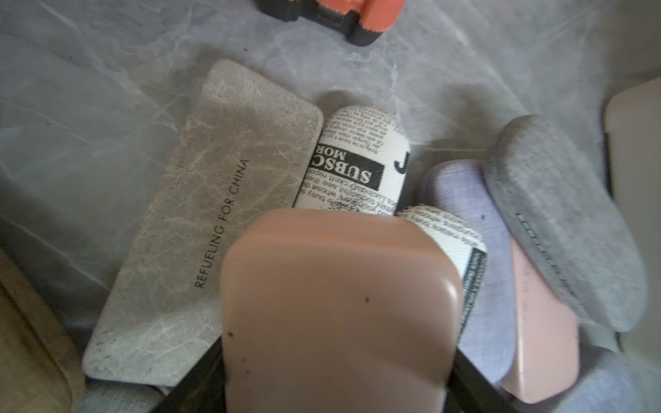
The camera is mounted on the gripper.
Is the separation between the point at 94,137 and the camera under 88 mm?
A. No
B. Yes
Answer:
A.
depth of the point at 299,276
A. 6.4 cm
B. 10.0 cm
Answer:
A.
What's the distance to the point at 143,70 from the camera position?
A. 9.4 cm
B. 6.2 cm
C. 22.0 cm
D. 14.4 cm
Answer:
D.
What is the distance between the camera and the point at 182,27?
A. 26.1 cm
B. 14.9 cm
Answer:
B.
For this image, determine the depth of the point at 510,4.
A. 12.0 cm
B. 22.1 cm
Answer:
B.
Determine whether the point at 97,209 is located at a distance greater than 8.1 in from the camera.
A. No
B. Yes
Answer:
A.
